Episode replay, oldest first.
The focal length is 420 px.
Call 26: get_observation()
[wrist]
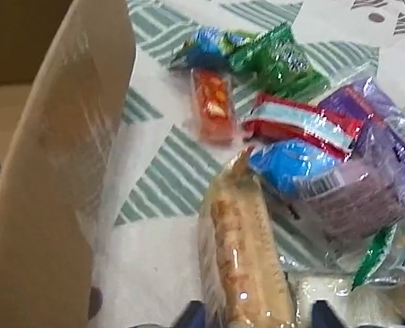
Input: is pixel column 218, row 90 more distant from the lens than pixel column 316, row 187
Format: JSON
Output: {"result": true}
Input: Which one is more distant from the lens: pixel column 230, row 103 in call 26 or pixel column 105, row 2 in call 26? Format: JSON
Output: {"result": "pixel column 230, row 103 in call 26"}
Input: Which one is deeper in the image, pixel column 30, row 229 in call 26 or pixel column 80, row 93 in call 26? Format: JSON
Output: {"result": "pixel column 80, row 93 in call 26"}
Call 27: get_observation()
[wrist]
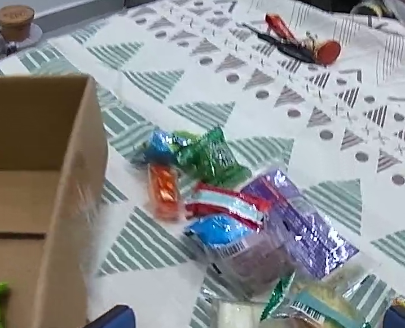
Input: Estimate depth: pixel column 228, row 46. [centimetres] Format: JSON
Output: {"result_cm": 56.6}
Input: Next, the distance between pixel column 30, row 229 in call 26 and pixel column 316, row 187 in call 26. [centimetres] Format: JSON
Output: {"result_cm": 12.2}
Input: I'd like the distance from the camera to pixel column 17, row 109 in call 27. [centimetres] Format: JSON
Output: {"result_cm": 29.9}
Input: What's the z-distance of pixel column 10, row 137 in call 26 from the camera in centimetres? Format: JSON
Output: {"result_cm": 22.9}
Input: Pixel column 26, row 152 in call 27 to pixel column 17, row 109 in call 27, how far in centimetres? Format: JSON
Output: {"result_cm": 4.3}
